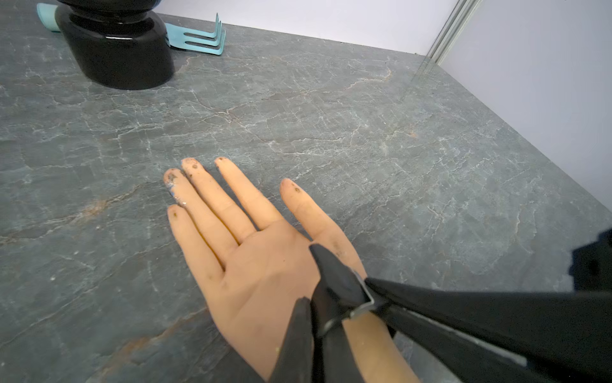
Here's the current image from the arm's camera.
**Camera distance of point <206, 131>?**
Roughly 23.3 cm from the viewpoint.

**What's the depth to point <201, 325>?**
It's about 13.6 cm away.

**How far from point <193, 247> is point <201, 325>?**
I get 4.6 cm.

**Point <98, 336>: less than 5 cm from camera?**
No

**Estimate depth: point <247, 279>.**
Looks like 13.0 cm.

**Point <182, 154> and point <433, 220>: which of them is farther from the lens?**
That would be point <433, 220>.

